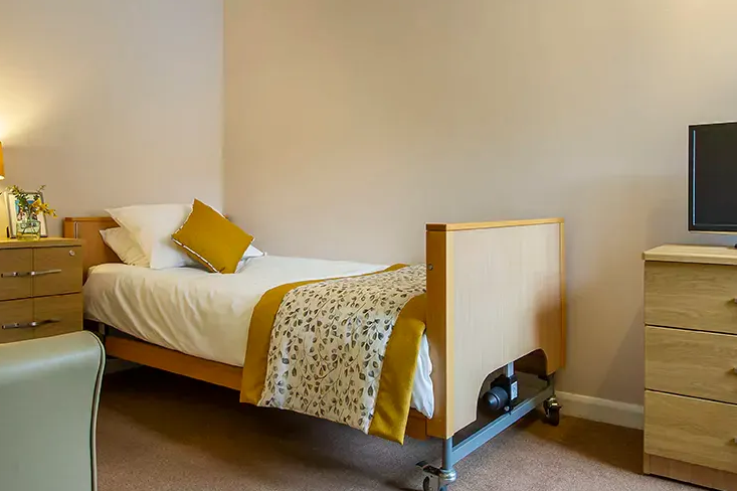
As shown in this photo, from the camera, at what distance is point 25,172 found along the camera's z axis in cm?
316

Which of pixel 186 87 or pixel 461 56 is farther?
pixel 186 87

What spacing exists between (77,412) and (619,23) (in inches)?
102

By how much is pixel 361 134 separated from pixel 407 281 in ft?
4.23

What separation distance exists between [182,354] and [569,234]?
6.01 ft

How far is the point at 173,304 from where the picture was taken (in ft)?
8.86

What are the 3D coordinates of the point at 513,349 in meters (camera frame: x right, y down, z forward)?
(0.56, 0.40, 2.43)

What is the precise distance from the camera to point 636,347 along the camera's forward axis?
2.71 metres

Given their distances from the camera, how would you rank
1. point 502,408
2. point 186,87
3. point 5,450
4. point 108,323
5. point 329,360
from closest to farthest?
point 5,450 → point 329,360 → point 502,408 → point 108,323 → point 186,87

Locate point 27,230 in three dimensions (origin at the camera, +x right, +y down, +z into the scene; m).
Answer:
(-1.68, -0.07, 2.97)

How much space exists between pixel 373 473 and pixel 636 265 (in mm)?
1425

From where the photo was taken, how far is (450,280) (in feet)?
6.50

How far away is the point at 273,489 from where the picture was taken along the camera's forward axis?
83.8 inches

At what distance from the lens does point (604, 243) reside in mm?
2766

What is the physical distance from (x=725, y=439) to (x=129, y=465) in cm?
208

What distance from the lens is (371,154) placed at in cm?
347

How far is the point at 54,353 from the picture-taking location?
1.07 meters

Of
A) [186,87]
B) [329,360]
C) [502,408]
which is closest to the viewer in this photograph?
[329,360]

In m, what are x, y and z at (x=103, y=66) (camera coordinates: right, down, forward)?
(-1.56, -1.05, 3.49)

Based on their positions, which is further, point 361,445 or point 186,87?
point 186,87

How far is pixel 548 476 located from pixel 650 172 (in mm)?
1319

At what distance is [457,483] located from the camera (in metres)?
2.20

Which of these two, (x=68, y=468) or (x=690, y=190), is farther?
(x=690, y=190)
